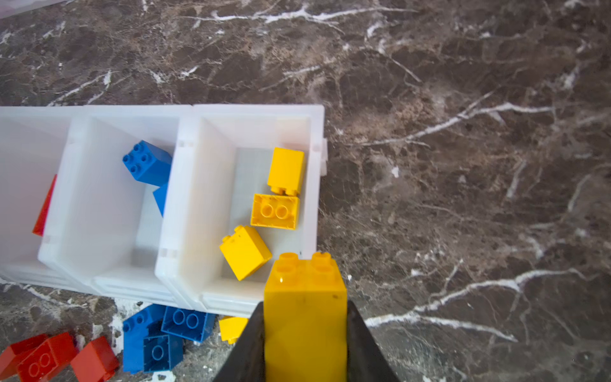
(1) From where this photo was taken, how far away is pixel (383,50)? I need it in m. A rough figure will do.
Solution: about 0.26 metres
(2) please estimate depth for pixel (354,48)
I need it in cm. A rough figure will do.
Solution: about 27 centimetres
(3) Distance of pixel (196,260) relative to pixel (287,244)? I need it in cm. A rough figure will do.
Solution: about 9 centimetres
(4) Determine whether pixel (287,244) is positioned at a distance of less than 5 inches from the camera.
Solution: no
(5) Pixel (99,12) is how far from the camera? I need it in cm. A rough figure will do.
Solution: about 34 centimetres
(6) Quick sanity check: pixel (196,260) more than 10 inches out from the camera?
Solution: no
